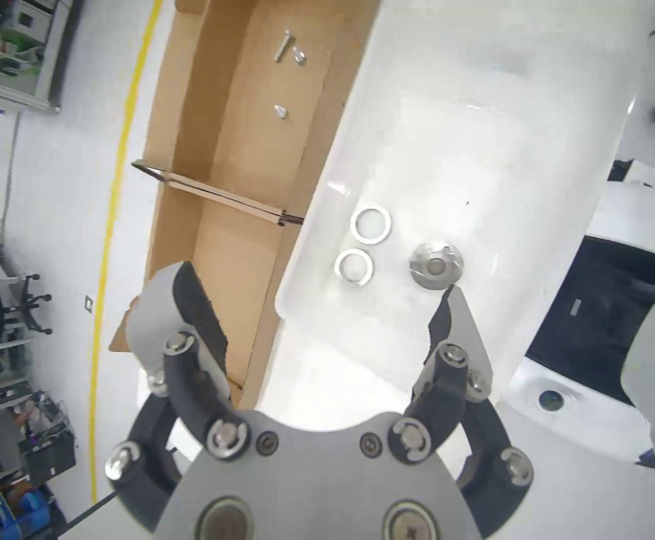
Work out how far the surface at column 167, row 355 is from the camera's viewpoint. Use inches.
2.9 inches

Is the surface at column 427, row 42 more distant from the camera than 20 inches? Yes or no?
no

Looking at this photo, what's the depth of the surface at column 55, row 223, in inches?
78.5 inches

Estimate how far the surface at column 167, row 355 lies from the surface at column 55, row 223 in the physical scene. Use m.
3.018 meters

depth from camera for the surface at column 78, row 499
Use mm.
2552 millimeters

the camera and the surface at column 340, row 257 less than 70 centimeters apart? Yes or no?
yes

